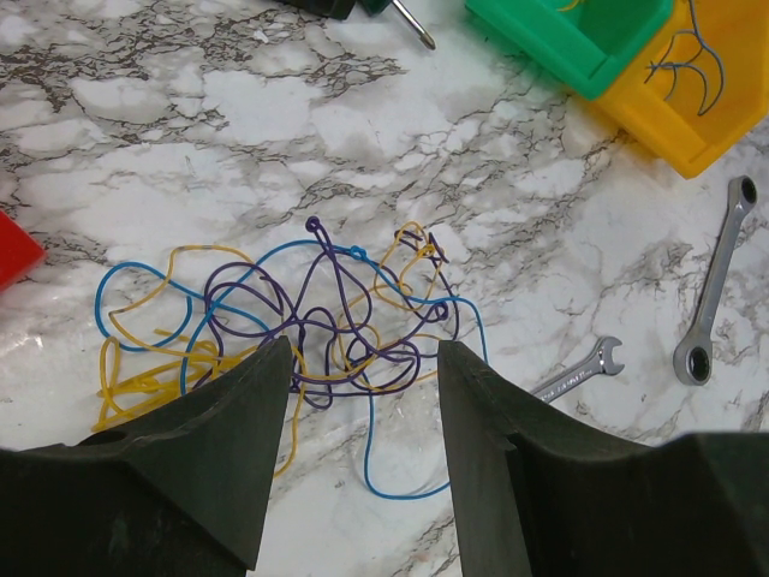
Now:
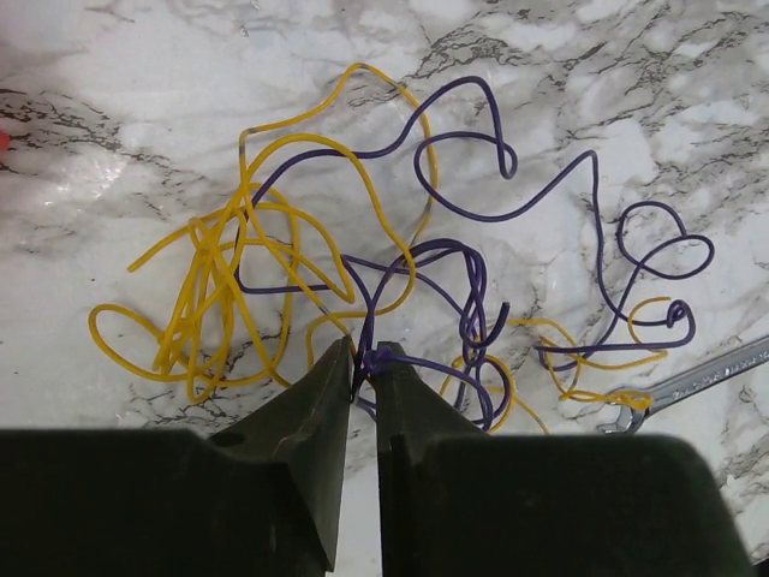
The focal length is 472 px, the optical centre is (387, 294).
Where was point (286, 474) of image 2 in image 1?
on the gripper
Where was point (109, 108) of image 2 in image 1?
[101, 238]
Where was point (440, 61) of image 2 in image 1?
[312, 198]
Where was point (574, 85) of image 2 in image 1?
[402, 206]
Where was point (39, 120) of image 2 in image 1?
[54, 248]
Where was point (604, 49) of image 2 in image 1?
[416, 185]
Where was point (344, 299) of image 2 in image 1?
moved
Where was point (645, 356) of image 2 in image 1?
hidden
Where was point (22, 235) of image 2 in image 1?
[35, 322]
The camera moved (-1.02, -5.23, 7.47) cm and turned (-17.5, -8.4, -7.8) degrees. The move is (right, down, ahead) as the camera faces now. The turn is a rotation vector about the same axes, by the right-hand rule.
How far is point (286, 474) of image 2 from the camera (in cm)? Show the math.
Match in image 1: it moves with the camera, so can't triangulate
Depth ≈ 4.5 cm
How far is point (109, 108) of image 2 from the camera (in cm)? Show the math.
Match in image 1: (101, 238)
Lens distortion: small
With the camera's turn undone = (101, 238) rotated by (17.5, 8.4, 7.8) degrees = (186, 56)
Shift in x = 186 - 109 = 77 px
Pixels from centre = 186 - 387 = -201 px
Depth = (focal length * move right - pixels from centre * move ahead) / shift = (472 * (-1.02) - (-201) * 7.47) / 77 = (-481.44 - (-1501.47)) / 77 = 1020.03 / 77 = 13.2 cm
